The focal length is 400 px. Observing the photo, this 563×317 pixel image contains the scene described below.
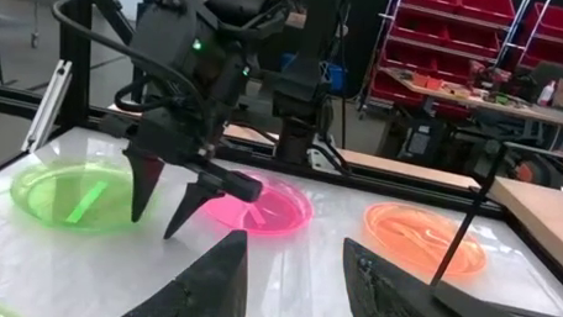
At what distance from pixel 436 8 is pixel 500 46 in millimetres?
678

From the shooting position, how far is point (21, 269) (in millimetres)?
324

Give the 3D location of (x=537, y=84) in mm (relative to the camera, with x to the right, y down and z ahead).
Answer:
(1886, -545, 3118)

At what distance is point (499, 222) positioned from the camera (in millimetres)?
641

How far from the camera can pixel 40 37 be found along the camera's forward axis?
393.3 centimetres

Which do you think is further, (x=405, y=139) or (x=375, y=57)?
(x=375, y=57)

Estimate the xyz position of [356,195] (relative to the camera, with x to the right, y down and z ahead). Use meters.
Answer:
(0.111, 0.057, 0.614)

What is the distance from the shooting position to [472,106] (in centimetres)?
267.5

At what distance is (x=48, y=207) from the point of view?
1.338 feet

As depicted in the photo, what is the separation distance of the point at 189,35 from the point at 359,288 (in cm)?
29.1

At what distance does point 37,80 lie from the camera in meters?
3.018

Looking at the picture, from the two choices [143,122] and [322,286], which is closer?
[143,122]

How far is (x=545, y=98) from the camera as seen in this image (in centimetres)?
306.4

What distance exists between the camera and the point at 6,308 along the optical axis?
28.6 cm

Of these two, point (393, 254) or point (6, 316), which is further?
point (393, 254)

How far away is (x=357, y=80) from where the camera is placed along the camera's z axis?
13.555ft

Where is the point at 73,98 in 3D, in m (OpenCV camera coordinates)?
(-0.318, -0.093, 0.590)

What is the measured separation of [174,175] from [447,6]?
12.577ft

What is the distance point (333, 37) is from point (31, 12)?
4.823 meters

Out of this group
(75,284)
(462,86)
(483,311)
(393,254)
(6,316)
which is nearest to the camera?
(483,311)

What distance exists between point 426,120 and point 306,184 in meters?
2.257

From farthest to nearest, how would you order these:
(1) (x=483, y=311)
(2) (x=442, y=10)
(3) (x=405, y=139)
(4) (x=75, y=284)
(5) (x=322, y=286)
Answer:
(2) (x=442, y=10) > (3) (x=405, y=139) > (5) (x=322, y=286) > (4) (x=75, y=284) > (1) (x=483, y=311)

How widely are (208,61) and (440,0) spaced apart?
12.846 ft
